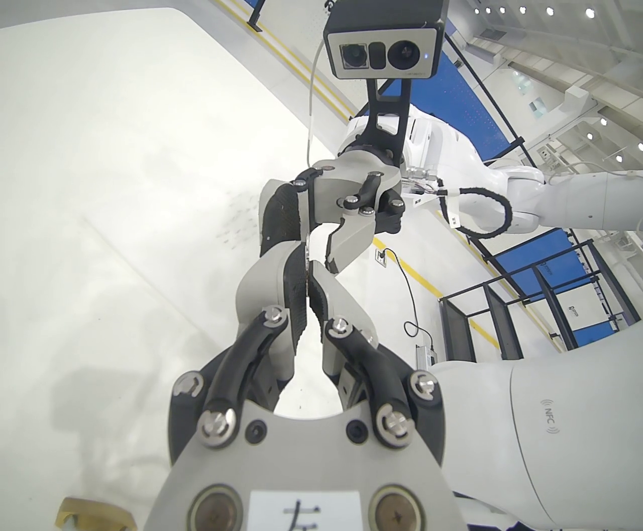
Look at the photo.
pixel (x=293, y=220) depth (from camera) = 15.1 centimeters
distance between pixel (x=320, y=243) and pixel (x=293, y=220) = 24.7 centimeters
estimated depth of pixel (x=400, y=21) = 11.7 centimeters
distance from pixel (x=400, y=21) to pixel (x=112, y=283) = 27.1 centimeters
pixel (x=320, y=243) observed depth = 39.7 centimeters
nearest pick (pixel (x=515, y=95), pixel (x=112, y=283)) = Pixel (x=112, y=283)
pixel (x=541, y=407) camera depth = 26.8 centimeters
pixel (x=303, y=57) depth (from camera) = 245.6 centimeters
